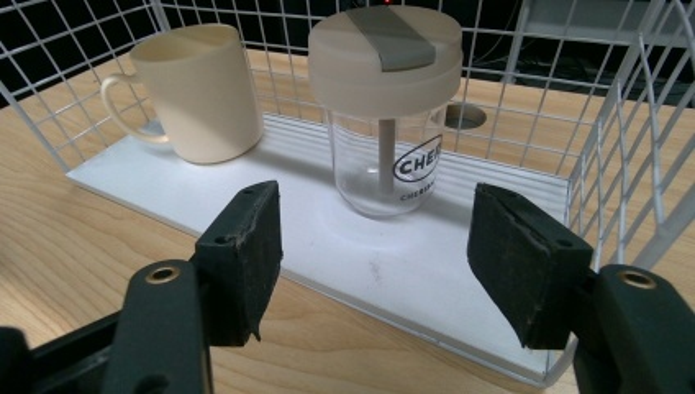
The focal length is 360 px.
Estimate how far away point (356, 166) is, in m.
0.212
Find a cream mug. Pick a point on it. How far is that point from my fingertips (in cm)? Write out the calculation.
Where the fingertips would meet: at (374, 224), depth ≈ 11.2 cm
Cream mug: at (189, 61), depth ≈ 24.3 cm
Forward = object depth - fingertip depth = 24.3 - 11.2 = 13.1 cm
Right of the fingertips ≈ -11.7 cm
Down from the fingertips ≈ -10.2 cm
Straight-line distance = √(forward² + right² + down²) = √(13.1² + (-11.7)² + (-10.2)²) = 20.3 cm
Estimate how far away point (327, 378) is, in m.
0.186
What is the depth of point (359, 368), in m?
0.189
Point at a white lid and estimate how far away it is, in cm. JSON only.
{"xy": [361, 91], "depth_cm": 16.8}
